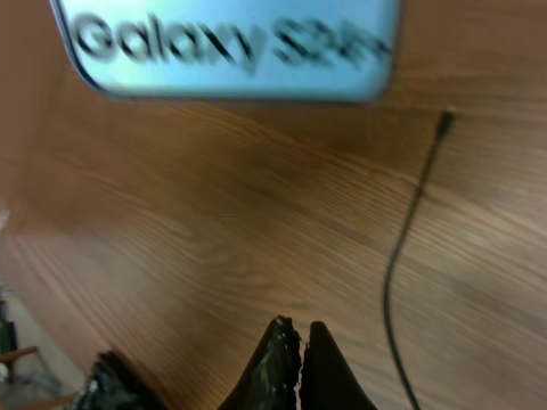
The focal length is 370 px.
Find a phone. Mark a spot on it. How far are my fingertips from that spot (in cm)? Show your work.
Where the fingertips would meet: at (305, 339), depth ~ 9.5 cm
Phone: at (185, 49), depth ~ 8.6 cm
Ahead = object depth - fingertip depth = 8.6 - 9.5 = -0.9 cm
Right of the fingertips ~ -2.8 cm
Down from the fingertips ~ -7.1 cm
Distance = sqrt(ahead**2 + right**2 + down**2) = sqrt((-0.9)**2 + (-2.8)**2 + (-7.1)**2) = 7.7 cm
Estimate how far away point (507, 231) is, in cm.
31.9
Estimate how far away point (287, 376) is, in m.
0.065
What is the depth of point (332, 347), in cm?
7.4
